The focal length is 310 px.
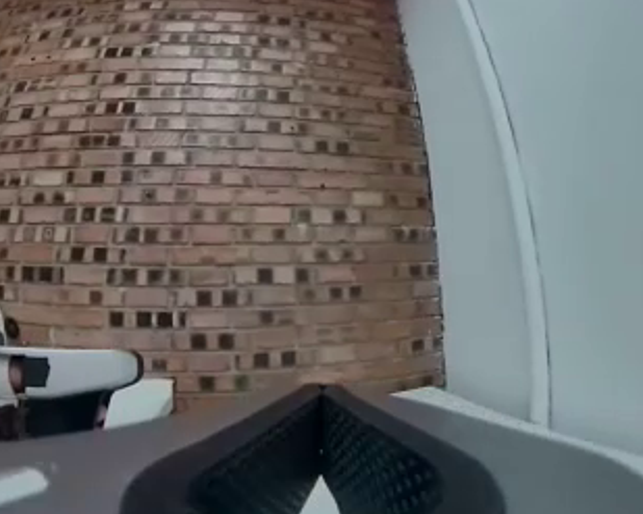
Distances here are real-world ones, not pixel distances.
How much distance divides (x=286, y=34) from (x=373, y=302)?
1.017 m

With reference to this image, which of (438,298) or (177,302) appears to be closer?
(177,302)

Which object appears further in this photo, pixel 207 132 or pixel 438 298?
pixel 438 298

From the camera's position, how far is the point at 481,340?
81.2 cm

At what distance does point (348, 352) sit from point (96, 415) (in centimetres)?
79.4

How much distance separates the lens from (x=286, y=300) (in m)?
0.909

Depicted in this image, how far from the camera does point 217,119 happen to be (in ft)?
3.037

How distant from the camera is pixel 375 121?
3.424 feet

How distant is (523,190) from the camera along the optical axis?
642mm

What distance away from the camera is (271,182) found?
3.084ft

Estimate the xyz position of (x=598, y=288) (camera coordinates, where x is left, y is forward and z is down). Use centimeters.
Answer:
(-51.3, 47.6, 6.6)

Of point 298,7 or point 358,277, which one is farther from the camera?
point 298,7

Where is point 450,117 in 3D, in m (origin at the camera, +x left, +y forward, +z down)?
(-0.414, 0.910, -0.443)

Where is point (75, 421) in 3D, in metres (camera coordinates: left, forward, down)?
(0.176, 0.182, 0.121)

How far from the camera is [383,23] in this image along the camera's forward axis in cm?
112.0

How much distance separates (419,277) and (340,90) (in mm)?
707

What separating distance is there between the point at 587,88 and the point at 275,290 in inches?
35.17

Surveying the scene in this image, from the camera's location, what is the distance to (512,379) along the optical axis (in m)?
0.685

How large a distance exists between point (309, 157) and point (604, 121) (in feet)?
2.576

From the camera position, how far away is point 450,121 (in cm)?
91.1

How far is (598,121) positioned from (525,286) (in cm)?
37.3
